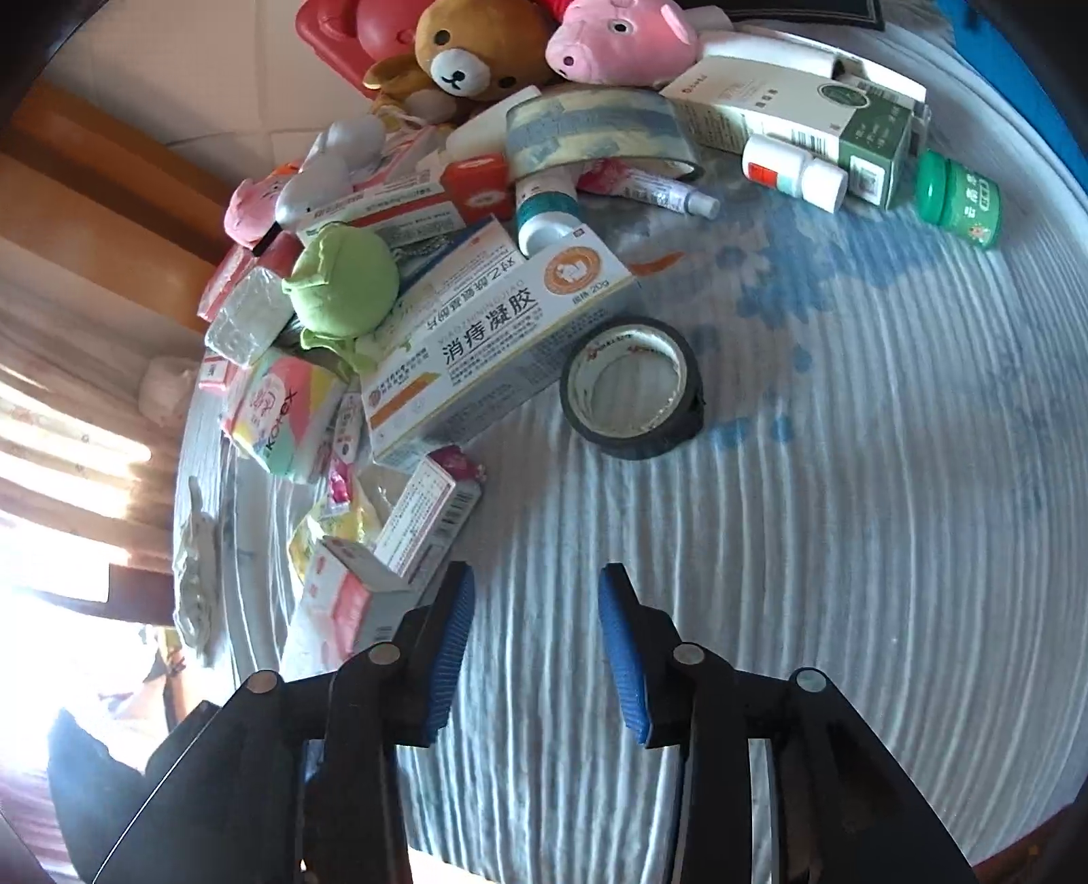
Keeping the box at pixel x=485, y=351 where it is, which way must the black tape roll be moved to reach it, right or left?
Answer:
left
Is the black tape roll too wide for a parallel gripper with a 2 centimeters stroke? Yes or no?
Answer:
yes
